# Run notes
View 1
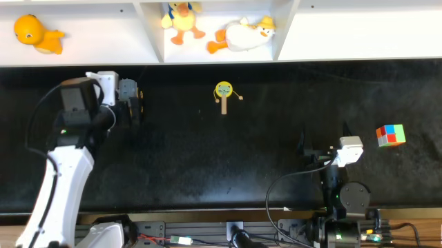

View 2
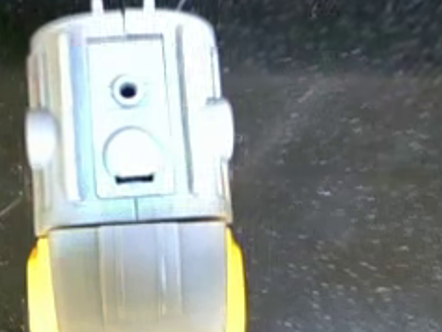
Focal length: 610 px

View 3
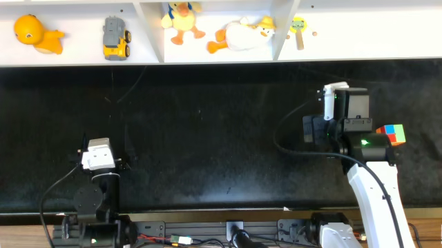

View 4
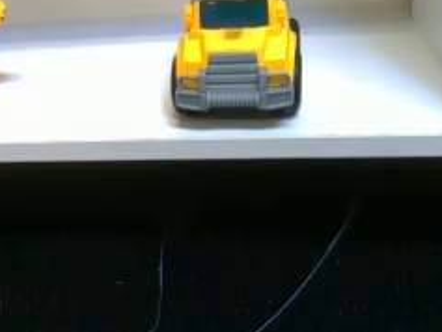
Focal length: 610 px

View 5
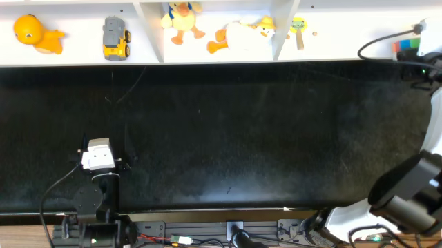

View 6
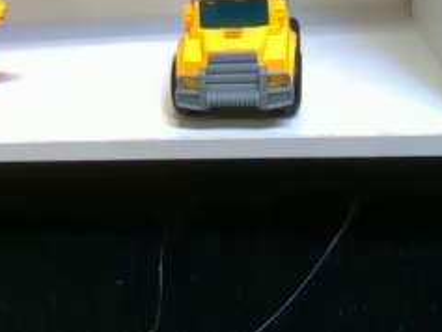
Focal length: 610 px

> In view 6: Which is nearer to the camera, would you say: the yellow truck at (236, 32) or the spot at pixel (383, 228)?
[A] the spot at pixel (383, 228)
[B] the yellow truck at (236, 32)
[B]
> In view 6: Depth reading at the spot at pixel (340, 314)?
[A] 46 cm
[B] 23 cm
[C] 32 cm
[C]
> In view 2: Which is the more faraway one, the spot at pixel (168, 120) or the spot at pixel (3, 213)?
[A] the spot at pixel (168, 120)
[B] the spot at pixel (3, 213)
[B]
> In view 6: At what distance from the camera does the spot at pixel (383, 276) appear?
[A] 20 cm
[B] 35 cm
[B]
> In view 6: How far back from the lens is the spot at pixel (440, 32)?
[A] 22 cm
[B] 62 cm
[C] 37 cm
[C]
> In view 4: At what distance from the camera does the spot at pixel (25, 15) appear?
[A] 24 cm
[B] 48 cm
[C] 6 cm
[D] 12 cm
[B]
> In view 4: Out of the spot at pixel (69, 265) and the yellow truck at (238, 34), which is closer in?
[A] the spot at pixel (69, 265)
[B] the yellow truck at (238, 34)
[B]
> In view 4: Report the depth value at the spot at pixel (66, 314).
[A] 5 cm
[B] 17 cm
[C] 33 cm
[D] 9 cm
[C]
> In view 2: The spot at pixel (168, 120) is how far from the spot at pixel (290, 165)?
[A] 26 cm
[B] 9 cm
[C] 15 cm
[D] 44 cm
[B]
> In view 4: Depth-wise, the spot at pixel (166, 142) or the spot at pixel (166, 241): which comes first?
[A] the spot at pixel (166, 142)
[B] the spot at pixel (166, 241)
[A]
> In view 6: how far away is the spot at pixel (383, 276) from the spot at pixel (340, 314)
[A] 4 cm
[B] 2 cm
[A]
